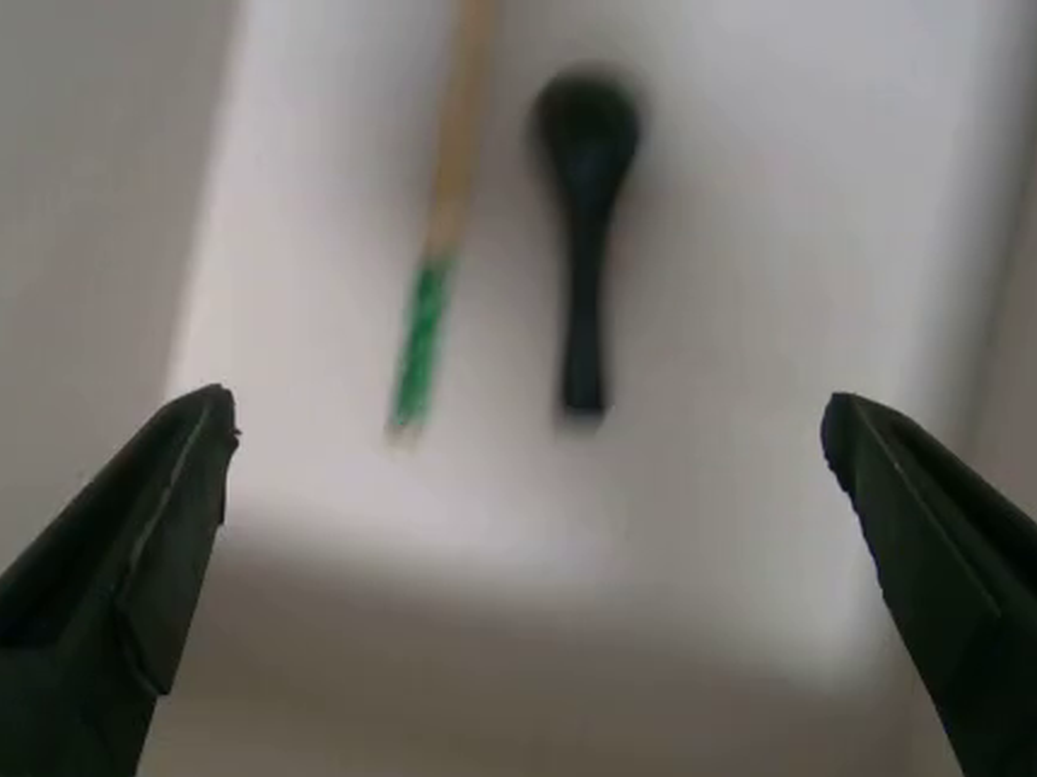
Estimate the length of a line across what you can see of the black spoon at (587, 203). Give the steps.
True size ≈ 14.0 cm
Edge pixels: (587, 73), (587, 416)
Size in pixels = 416 - 73 = 343 px
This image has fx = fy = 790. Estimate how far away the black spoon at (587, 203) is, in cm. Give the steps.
Distance from the camera = focal length * true size / size in pixels = 790 * 14.0 / 343 = 32.2 cm
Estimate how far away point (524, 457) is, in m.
0.326
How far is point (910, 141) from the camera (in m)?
0.308
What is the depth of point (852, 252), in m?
0.311
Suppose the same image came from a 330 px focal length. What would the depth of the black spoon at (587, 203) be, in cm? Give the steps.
Distance from the camera = focal length * true size / size in pixels = 330 * 14.0 / 343 = 13.5 cm
